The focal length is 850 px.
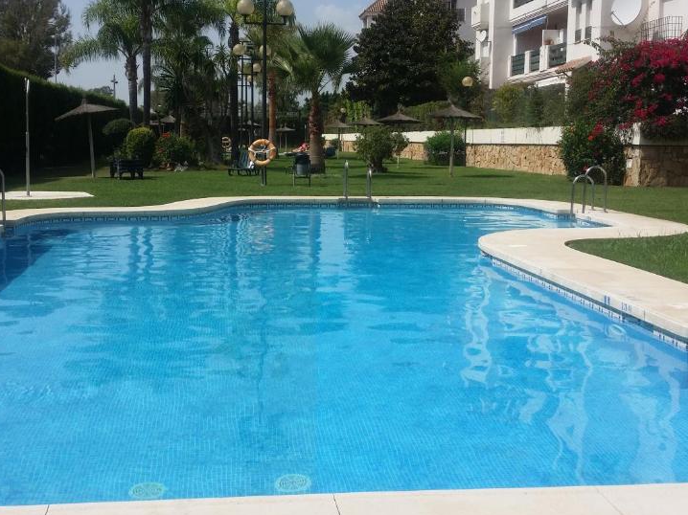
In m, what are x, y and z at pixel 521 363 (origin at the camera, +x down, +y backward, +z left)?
(0.81, -6.65, -1.36)

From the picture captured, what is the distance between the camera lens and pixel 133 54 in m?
35.6

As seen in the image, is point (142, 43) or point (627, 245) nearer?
point (627, 245)

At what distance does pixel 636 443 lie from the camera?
4.97 meters

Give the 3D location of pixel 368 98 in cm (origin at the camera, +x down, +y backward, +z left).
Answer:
(-1076, -5718, -164)

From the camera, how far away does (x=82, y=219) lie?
47.0 ft

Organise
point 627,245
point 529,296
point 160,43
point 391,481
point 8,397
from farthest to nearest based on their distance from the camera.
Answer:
point 160,43
point 627,245
point 529,296
point 8,397
point 391,481

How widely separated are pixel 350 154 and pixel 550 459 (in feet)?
155

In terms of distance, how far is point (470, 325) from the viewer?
778cm

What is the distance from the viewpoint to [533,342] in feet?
23.8

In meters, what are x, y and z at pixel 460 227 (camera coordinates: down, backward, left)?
(-0.52, -14.67, -1.98)

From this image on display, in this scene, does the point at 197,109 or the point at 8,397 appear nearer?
the point at 8,397

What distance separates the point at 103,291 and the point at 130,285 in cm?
39

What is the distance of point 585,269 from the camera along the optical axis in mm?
8961

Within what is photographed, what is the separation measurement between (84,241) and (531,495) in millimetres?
9910

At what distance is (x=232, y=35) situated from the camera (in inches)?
1389

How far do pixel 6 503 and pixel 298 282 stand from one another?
226 inches

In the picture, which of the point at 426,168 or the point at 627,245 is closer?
the point at 627,245

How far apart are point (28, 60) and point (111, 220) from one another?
197ft

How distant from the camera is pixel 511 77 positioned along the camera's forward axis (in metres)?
41.6

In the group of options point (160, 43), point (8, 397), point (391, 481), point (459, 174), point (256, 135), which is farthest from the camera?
point (256, 135)

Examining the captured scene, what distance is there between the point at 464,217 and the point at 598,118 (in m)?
8.63

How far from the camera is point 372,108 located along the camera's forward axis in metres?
56.5
